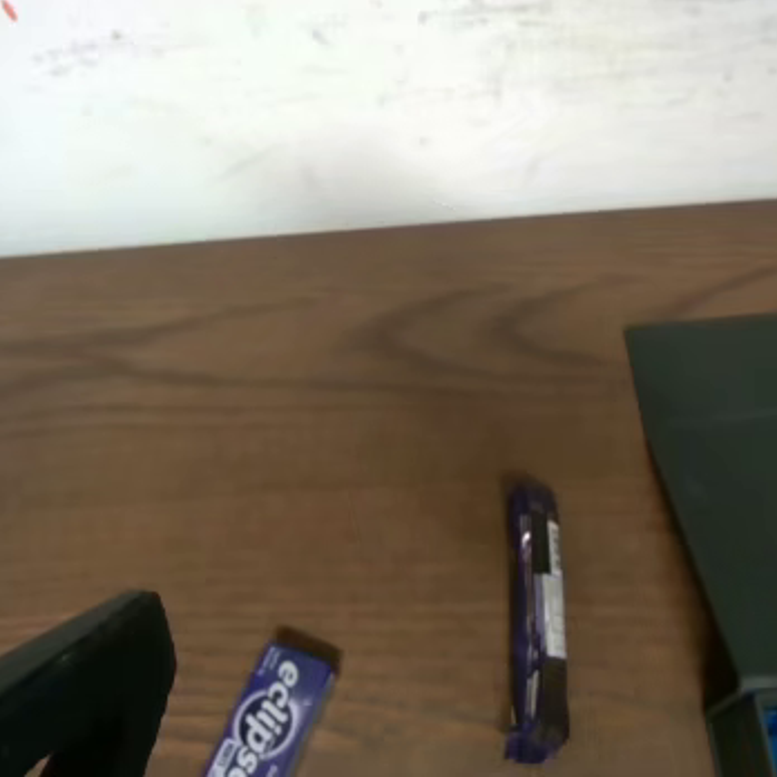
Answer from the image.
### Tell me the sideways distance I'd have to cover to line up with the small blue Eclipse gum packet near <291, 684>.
4.1 inches to the left

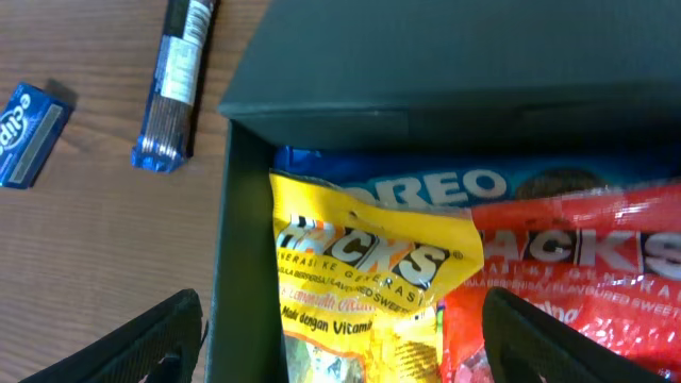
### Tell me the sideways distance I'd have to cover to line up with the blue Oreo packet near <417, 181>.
1.4 inches to the right

